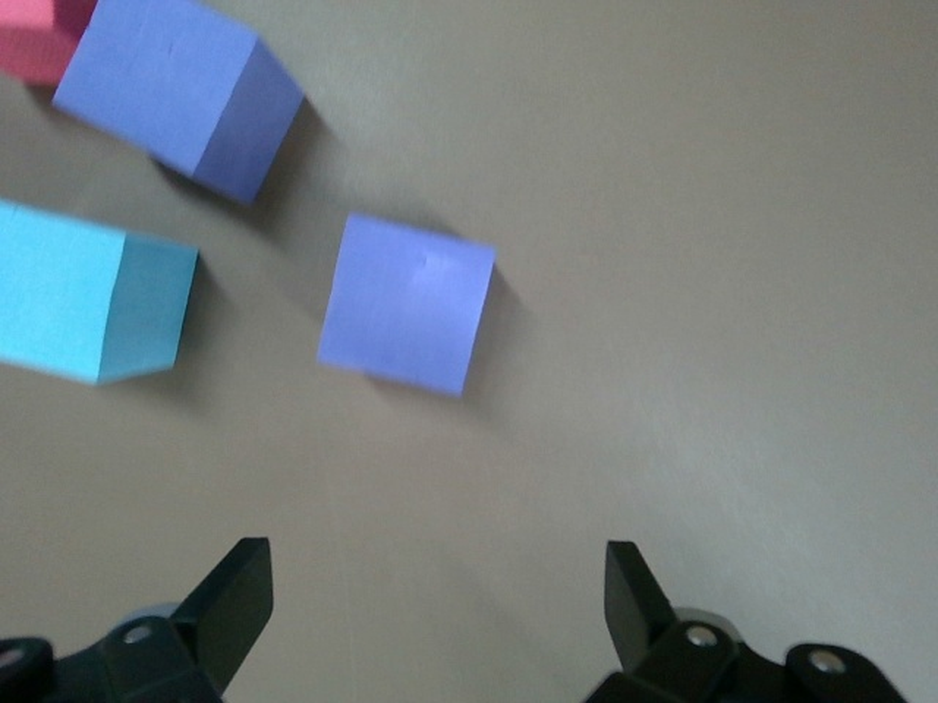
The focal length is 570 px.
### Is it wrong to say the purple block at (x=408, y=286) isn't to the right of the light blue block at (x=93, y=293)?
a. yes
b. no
a

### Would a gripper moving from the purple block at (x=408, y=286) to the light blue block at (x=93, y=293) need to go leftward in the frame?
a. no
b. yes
b

